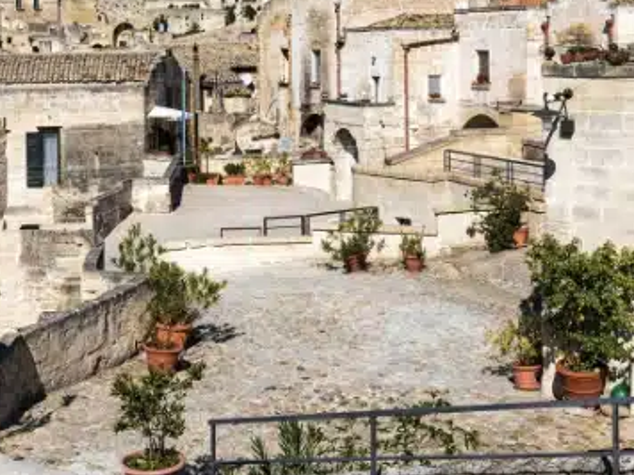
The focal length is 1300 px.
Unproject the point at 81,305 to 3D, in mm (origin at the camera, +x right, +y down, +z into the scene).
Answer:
(-3076, 882, 16857)

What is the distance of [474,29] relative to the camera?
1574 inches

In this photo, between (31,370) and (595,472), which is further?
(31,370)

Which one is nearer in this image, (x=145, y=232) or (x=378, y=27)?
(x=145, y=232)

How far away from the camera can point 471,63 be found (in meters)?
40.3

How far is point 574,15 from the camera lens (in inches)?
1448

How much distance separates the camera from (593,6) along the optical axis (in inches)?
1441

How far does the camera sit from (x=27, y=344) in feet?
48.8

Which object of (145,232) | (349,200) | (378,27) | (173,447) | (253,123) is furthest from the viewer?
(253,123)

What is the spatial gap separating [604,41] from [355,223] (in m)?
13.4

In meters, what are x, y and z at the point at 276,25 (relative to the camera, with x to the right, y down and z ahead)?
(-1.63, -8.60, 52.58)

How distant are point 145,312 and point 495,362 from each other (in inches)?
185

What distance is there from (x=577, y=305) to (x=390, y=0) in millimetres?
33536

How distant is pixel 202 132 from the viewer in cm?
5022

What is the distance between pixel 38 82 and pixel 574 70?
779 inches

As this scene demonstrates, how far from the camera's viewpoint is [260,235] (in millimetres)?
26168

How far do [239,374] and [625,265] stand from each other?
499 cm

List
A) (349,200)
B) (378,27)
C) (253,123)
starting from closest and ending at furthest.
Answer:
(349,200), (378,27), (253,123)

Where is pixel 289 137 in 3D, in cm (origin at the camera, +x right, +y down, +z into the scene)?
(-108, -389, 5062)

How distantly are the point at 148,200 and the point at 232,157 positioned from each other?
1018cm

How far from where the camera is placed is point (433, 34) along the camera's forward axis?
138ft

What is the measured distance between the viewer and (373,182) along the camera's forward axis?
31004 millimetres

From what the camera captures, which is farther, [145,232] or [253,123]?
[253,123]
